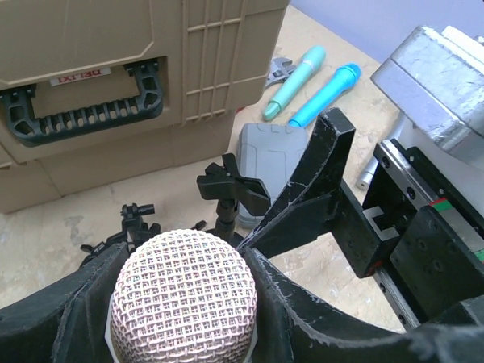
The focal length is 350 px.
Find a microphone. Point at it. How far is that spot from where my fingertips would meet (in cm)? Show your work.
Where the fingertips would meet: at (186, 253), depth ≈ 14.8 cm
Microphone: at (179, 328), depth ≈ 9.4 cm
Forward = object depth - fingertip depth = 9.4 - 14.8 = -5.4 cm
Right of the fingertips ≈ 0.1 cm
Down from the fingertips ≈ 1.2 cm
Distance = sqrt(forward^2 + right^2 + down^2) = sqrt((-5.4)^2 + 0.1^2 + 1.2^2) = 5.5 cm
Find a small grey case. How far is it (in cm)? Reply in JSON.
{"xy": [272, 144], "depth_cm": 60.5}
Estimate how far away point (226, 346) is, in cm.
9.4
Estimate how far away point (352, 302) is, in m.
0.512
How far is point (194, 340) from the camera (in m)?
0.093
